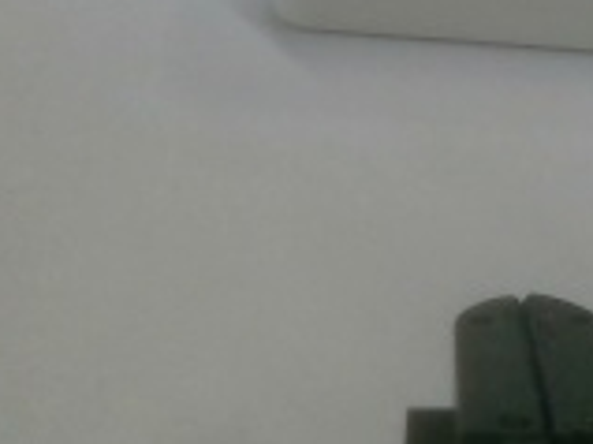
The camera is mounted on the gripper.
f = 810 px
the surface at x=65, y=296 further than 17 inches from cam
No.

I'd like to know the distance between the surface at x=490, y=367 and the surface at x=65, y=296. In inches, please.
4.9 inches.

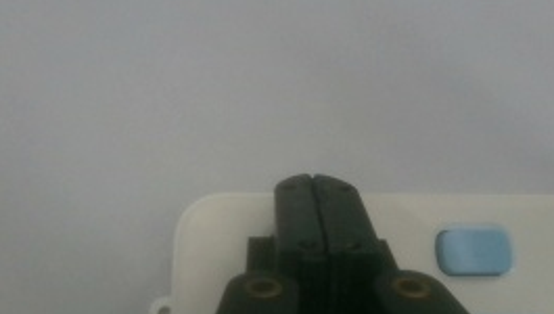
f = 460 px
the surface at x=500, y=229 further than 1.9 inches from cam
Yes.

I'd like to know the distance between the surface at x=546, y=68 and the surface at x=302, y=183. In inches, please.
4.9 inches.

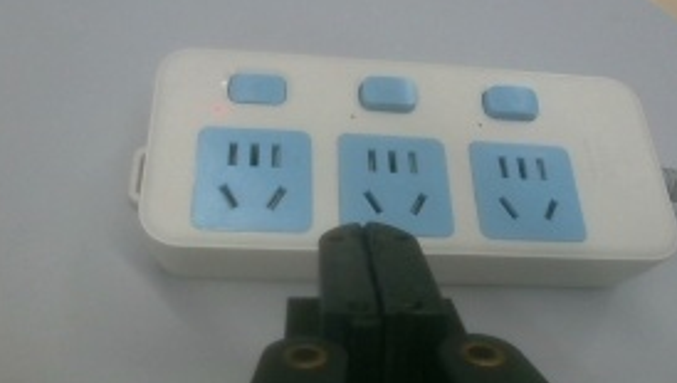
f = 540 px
the surface at x=628, y=154 further than 4 inches from cam
Yes.

I'd like to know the distance between the surface at x=611, y=38 and the surface at x=231, y=55. In inches, please.
7.0 inches.

